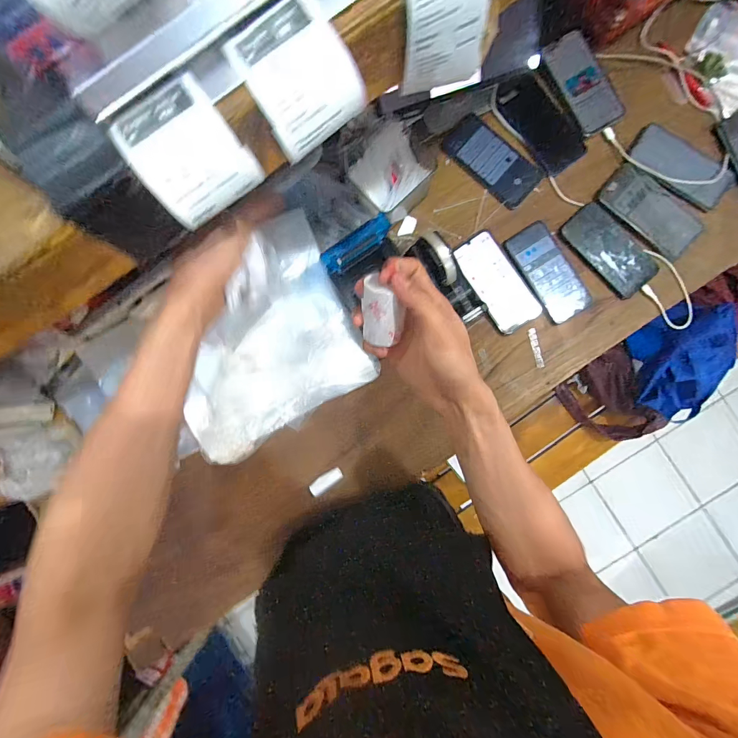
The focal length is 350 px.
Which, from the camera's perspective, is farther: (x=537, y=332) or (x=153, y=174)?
(x=537, y=332)

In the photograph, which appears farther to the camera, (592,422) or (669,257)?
(592,422)

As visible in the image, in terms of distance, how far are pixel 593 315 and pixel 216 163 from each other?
592mm

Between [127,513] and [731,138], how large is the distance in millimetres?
956

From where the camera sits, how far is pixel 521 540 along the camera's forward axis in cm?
33.8

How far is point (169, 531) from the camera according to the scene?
56.7 centimetres

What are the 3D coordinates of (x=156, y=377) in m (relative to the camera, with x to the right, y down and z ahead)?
(-0.168, 0.007, 0.275)

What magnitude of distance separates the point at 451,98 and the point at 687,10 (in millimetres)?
400

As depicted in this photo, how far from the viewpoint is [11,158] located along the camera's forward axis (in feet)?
0.60

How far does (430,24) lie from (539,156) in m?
0.46

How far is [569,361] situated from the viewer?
587 millimetres

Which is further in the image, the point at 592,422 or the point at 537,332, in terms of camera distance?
the point at 592,422

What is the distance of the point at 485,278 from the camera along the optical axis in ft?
1.88

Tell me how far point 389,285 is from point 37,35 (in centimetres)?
23.5

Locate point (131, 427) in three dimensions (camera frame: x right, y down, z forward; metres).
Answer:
(-0.178, 0.044, 0.262)

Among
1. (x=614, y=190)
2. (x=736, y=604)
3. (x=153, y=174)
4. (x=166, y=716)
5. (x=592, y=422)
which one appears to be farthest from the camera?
(x=736, y=604)

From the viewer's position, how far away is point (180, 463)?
569 millimetres

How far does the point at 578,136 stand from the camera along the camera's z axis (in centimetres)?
56.6

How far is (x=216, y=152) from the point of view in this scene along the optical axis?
0.673ft

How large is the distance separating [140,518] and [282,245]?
16.01 inches

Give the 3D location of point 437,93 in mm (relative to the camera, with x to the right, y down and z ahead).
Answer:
(105, -421, 532)

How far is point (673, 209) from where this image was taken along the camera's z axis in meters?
0.57

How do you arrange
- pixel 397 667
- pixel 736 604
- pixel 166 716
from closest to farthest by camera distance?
pixel 397 667 → pixel 166 716 → pixel 736 604
